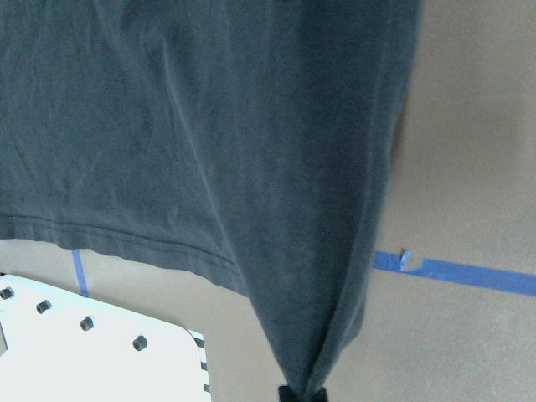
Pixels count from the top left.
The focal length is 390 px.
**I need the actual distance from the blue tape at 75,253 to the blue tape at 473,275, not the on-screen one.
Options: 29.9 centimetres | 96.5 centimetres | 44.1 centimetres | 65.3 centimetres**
29.9 centimetres

